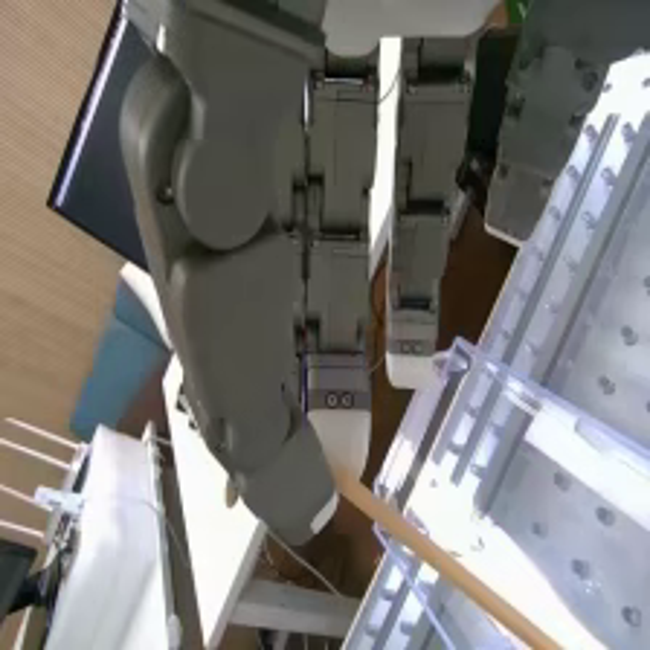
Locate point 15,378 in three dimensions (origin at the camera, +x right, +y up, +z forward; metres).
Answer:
(-1.794, -0.239, 2.257)

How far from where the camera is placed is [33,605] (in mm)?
922

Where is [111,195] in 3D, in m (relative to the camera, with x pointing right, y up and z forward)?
(-0.435, 0.192, 0.790)

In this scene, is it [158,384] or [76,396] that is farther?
[76,396]

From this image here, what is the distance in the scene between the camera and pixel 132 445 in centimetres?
112.3

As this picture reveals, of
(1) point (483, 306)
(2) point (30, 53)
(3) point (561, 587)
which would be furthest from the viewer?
(2) point (30, 53)

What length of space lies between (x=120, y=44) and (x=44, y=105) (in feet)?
5.90

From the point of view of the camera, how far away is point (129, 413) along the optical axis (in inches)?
77.13

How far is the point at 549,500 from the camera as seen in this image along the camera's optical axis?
0.23 metres

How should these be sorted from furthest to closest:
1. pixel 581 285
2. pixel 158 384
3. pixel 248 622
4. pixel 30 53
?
pixel 30 53, pixel 158 384, pixel 248 622, pixel 581 285

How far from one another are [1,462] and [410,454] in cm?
289.5

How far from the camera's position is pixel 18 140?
205.5 cm

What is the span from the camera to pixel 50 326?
7.469 feet

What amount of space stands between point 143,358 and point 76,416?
44.7cm

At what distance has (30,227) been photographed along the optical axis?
2.15m

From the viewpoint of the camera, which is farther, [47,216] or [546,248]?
[47,216]

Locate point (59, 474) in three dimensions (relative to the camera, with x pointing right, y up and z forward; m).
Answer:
(-1.677, -0.708, 2.451)

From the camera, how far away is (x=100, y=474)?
94.9 centimetres

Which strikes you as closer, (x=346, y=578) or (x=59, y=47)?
(x=346, y=578)

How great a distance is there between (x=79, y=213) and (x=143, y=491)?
0.52m

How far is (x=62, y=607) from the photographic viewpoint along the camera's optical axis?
800mm

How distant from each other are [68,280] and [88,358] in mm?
372

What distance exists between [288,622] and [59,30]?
244.1cm
